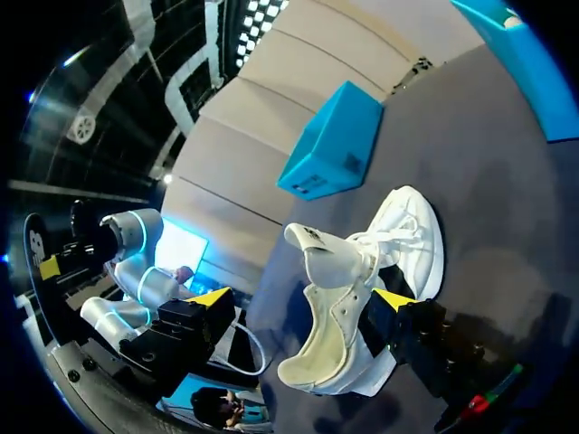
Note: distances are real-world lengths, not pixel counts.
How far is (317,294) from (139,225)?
16.96 inches

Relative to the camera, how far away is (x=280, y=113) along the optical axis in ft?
6.11

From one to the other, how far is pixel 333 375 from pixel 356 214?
322mm

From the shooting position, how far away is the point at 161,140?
13.314 feet

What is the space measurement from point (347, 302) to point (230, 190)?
72.89 inches

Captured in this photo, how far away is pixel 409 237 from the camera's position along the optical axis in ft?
0.58

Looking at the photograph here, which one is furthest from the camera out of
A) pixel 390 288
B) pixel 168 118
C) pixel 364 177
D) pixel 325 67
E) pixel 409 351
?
pixel 168 118

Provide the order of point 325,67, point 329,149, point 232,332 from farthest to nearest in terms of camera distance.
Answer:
1. point 325,67
2. point 232,332
3. point 329,149

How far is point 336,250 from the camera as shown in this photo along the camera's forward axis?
15.9cm

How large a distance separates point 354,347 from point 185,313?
0.488ft

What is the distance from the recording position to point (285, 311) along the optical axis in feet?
1.67

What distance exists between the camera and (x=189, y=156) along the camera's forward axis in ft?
5.32

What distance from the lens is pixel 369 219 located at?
35.4cm

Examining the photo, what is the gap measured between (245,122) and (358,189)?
1711 millimetres

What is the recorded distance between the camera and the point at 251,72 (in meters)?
1.72

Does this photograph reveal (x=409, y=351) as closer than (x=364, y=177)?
Yes

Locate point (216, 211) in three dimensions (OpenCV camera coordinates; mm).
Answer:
(-881, -117, 1818)

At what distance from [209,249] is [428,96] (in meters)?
2.12

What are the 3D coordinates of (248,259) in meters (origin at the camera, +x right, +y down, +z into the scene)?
(-0.587, 0.396, 1.984)

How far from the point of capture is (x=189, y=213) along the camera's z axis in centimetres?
176.7

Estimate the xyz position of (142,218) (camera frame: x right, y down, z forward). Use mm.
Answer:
(-390, -10, 344)

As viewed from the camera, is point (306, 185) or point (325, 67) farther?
point (325, 67)

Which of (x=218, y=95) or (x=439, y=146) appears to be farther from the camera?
(x=218, y=95)
